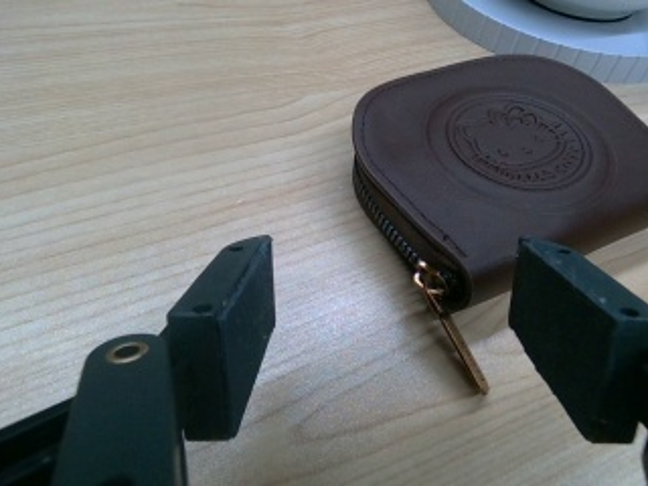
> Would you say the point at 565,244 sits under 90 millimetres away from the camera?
nope
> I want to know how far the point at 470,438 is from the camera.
114 millimetres
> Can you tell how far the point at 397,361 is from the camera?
126 millimetres
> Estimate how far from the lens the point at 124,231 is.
148 millimetres
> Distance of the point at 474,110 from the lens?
154 millimetres
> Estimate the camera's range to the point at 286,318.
133 millimetres
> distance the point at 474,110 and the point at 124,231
127 millimetres
